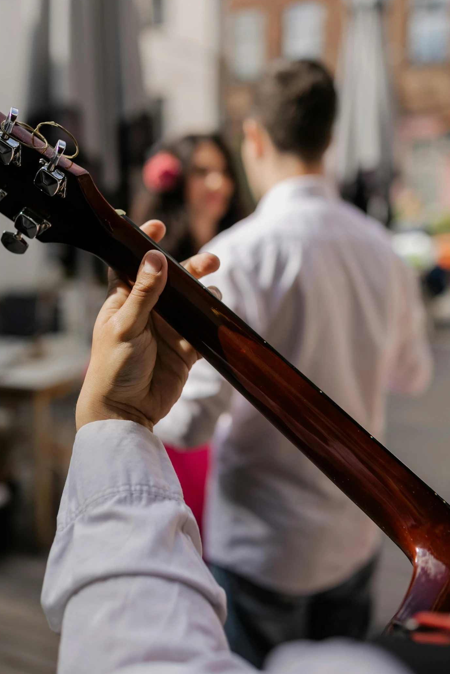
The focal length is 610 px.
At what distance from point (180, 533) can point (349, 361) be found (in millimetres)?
870

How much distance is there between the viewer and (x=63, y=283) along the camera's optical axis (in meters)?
4.18

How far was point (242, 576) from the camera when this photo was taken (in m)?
1.26

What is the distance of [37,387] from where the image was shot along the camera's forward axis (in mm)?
2326

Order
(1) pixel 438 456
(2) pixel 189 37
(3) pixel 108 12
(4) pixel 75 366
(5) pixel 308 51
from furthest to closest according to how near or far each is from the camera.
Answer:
(5) pixel 308 51 > (2) pixel 189 37 > (1) pixel 438 456 > (4) pixel 75 366 > (3) pixel 108 12

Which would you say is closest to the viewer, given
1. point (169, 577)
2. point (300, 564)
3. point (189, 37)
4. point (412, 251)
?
point (169, 577)

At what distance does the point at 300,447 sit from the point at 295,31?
12495 millimetres

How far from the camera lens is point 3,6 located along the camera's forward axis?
11.6 ft

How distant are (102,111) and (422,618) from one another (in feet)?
7.06

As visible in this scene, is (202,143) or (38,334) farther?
(38,334)

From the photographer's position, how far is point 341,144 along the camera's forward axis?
14.9ft

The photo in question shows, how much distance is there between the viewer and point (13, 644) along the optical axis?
1.90 meters

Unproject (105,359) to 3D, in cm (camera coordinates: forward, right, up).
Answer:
(52, -10, -2)

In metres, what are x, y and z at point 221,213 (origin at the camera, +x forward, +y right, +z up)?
(2.48, -0.01, 0.51)

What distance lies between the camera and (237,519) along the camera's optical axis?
1.25 meters

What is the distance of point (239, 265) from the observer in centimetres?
117

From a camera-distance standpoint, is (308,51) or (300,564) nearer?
(300,564)

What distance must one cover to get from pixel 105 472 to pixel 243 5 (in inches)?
503

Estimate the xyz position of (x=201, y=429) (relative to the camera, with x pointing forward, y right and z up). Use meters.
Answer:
(1.12, -0.04, -0.17)

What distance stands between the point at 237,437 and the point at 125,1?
69.0 inches

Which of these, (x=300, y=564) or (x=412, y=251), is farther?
(x=412, y=251)

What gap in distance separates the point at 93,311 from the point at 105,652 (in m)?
2.11

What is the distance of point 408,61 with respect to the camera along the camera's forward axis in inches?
440
